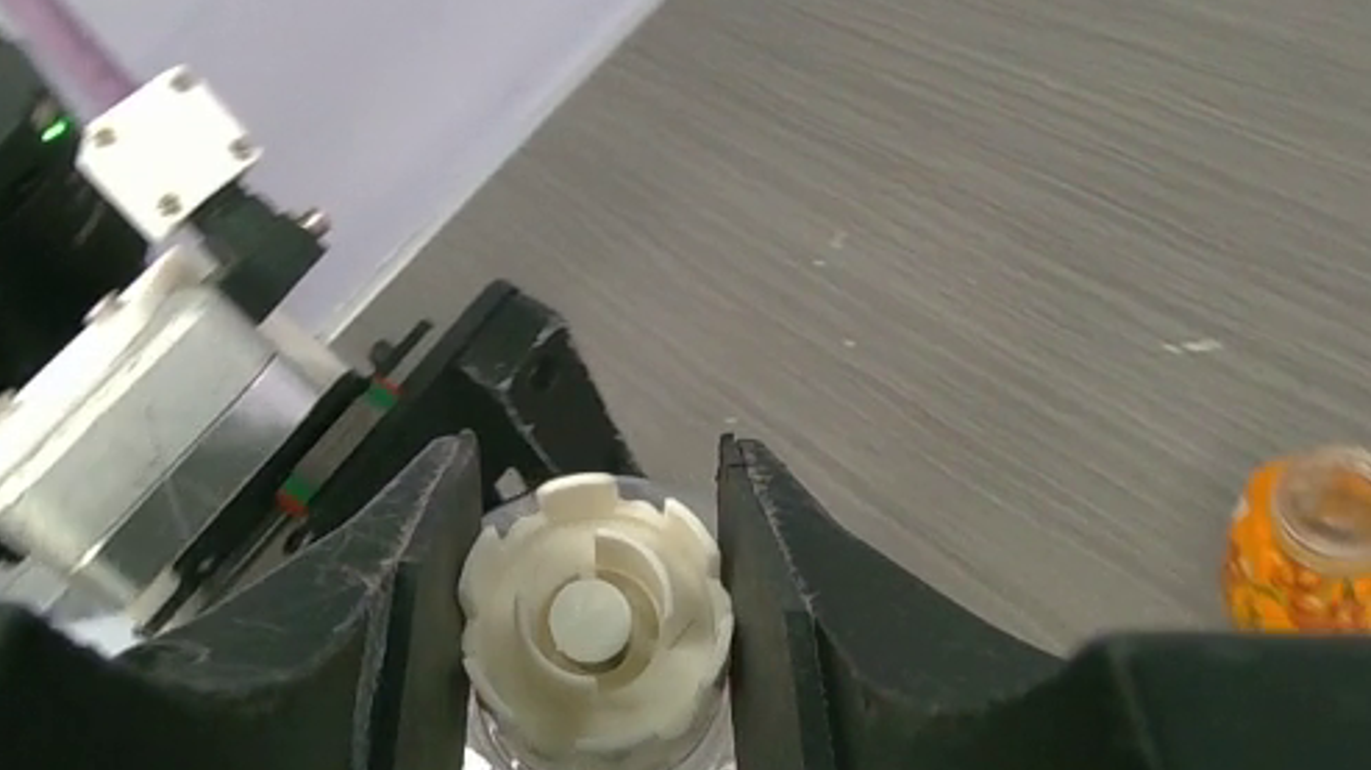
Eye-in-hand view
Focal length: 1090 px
Operator: If tape were laid horizontally from the left edge of the picture, which would it reach using less tape, the cream-white cap at pixel (593, 615) or the orange bottle at pixel (1327, 537)?
Robot: the cream-white cap
Operator: Between the orange bottle at pixel (1327, 537) and the cream-white cap at pixel (593, 615), which has the smaller pixel column number, counting from the image's left edge: the cream-white cap at pixel (593, 615) or the orange bottle at pixel (1327, 537)?
Robot: the cream-white cap
